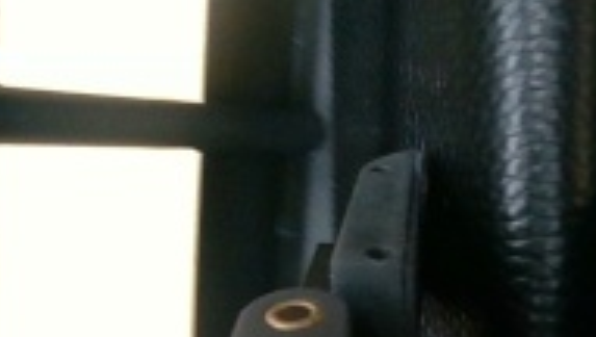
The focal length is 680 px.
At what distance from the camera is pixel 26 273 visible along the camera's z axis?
343 millimetres

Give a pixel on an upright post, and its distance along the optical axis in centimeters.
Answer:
(535,32), 8.8 centimeters

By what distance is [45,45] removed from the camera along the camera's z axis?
323 millimetres

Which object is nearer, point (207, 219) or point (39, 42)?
point (207, 219)

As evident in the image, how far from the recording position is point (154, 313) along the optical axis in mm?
267

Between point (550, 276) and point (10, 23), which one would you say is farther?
point (10, 23)

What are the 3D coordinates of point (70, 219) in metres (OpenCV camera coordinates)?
(-0.093, 0.022, 0.311)

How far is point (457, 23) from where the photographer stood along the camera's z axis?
0.337 ft

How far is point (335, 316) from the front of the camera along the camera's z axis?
7.2 centimetres

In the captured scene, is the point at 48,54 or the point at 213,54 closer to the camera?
the point at 213,54

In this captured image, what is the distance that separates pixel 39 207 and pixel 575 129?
11.29 inches

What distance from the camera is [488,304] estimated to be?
0.091 metres

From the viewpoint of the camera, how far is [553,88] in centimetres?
8.7

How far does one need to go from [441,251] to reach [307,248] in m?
0.098

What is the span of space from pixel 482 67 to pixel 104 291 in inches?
9.12

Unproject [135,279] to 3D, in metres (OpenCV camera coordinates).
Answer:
(-0.060, 0.042, 0.275)

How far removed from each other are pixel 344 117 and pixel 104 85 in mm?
136

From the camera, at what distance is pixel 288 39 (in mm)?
198
